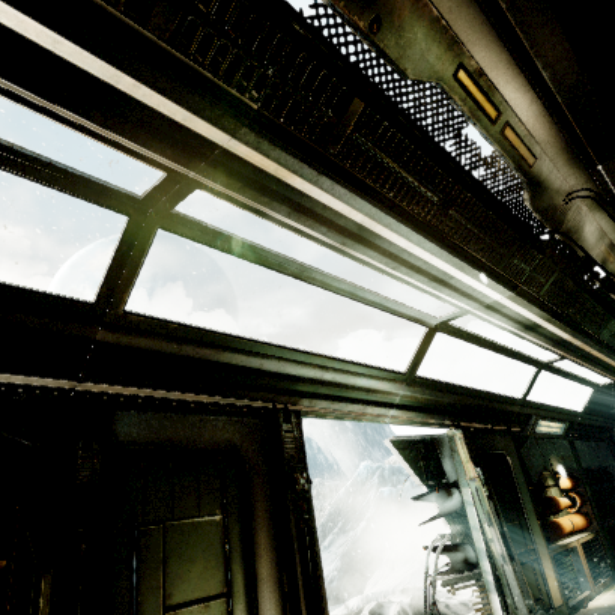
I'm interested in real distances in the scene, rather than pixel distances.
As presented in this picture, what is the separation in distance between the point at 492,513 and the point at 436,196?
469cm

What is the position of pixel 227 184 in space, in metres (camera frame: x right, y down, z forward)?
(-0.47, -0.73, 2.78)

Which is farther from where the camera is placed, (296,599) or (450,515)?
(450,515)

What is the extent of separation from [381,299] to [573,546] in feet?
23.2

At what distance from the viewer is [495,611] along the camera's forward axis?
6.12 m

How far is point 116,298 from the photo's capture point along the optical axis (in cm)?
301

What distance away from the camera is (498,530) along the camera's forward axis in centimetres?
626

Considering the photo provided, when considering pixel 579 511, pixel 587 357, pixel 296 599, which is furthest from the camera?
pixel 579 511

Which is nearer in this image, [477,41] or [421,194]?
[477,41]

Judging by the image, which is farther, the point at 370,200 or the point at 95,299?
the point at 370,200

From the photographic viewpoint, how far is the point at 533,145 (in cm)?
379

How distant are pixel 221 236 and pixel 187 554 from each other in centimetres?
216

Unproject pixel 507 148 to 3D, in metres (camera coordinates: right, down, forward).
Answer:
(1.52, -1.22, 3.63)

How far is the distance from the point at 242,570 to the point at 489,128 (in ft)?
12.0

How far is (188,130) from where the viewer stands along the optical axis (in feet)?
7.76

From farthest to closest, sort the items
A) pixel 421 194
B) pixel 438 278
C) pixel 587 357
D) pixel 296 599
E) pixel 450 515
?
pixel 587 357 → pixel 450 515 → pixel 438 278 → pixel 296 599 → pixel 421 194

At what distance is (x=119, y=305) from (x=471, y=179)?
8.66 feet

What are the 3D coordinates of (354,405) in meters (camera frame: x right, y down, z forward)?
(0.49, 1.01, 5.09)

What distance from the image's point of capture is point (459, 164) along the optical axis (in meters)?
3.40

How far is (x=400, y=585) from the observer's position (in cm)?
1581

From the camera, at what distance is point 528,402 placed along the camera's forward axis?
8.31 m

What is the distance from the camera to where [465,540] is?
6.93 meters

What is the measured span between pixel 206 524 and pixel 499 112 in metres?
3.60
